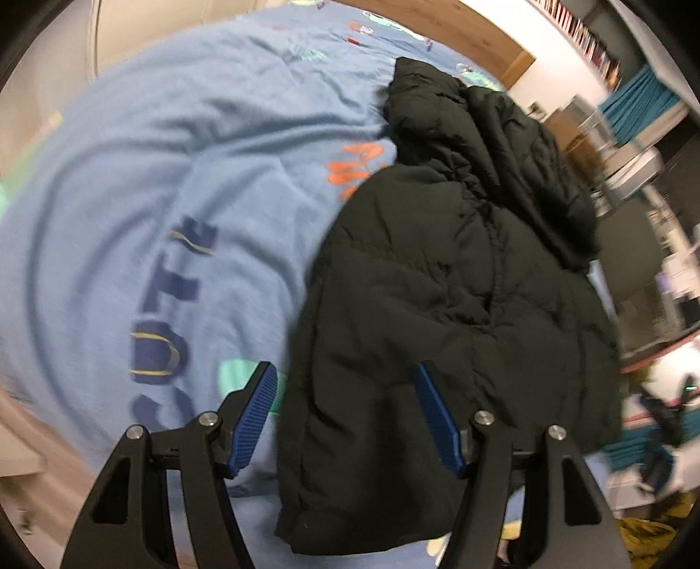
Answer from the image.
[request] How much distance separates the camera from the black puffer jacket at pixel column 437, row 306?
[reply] Roughly 6.4in.
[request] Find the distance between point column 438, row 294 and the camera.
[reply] Roughly 6.6in.
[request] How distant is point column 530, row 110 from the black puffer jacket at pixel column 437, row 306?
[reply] Roughly 90.0in.
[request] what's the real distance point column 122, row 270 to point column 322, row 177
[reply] Roughly 7.3in.
